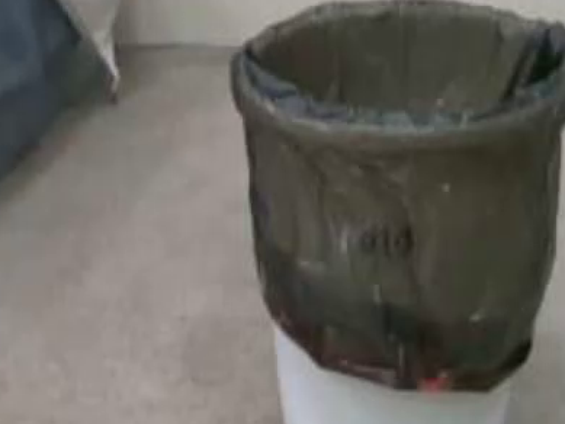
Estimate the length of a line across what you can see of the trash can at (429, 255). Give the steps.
Physical span ≈ 21.3 cm
Edges: (251, 214), (546, 282)
Span in the image = √((546 − 251)² + (282 − 214)²) = 303 px
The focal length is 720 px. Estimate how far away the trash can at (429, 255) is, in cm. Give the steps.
Distance = focal length × physical span / span in the image = 720 × 21.3 / 303 = 50.6 cm
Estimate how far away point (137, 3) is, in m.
1.521
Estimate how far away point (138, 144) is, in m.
1.172
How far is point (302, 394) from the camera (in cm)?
56.6
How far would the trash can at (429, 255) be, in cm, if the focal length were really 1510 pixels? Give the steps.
Distance = focal length × physical span / span in the image = 1510 × 21.3 / 303 = 106.1 cm
